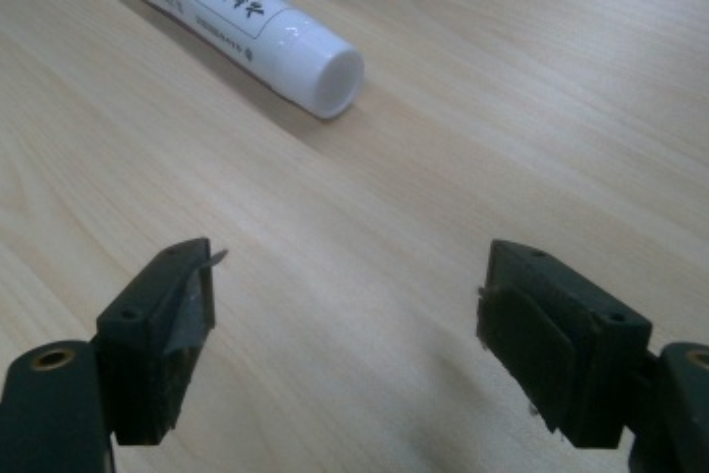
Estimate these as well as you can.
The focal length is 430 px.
Am I right that the cap is wider than 1.4 centimetres? Return a boolean.
=> true
How far is the cap from me, looking through this camera?
=> 14.9 centimetres
Taking depth into account, what's the distance between the white tube at pixel (270, 36) and the cap at pixel (320, 71)?
=> 2.4 centimetres
What is the depth value of the white tube?
=> 15.5 centimetres
